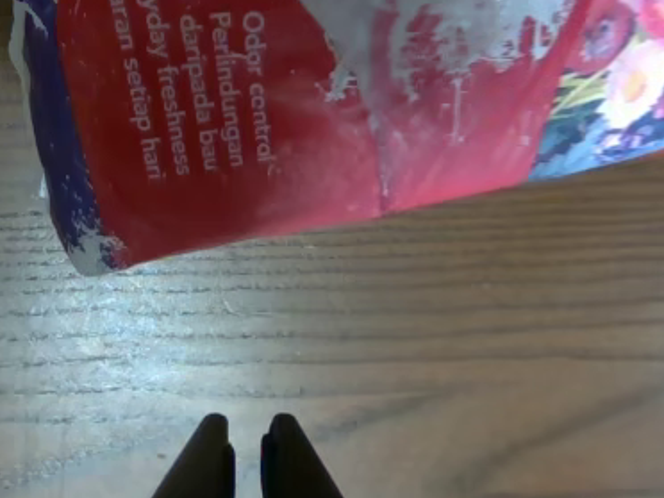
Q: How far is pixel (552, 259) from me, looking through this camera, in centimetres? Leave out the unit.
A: 18.8
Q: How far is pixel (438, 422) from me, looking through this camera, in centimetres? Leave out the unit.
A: 20.4
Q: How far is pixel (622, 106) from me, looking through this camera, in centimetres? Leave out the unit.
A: 10.2
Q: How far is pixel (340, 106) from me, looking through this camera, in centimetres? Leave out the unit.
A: 8.5
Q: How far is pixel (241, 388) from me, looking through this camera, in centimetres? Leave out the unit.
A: 17.4
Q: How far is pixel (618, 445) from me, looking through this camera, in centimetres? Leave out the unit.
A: 23.6
